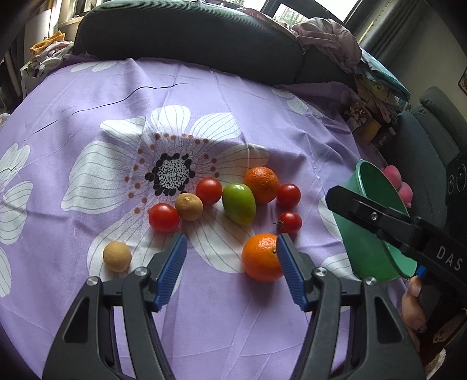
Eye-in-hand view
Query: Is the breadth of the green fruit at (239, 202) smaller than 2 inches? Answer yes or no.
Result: yes
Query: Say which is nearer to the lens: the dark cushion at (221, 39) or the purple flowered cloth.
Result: the purple flowered cloth
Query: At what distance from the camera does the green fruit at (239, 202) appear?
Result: 6.8 inches
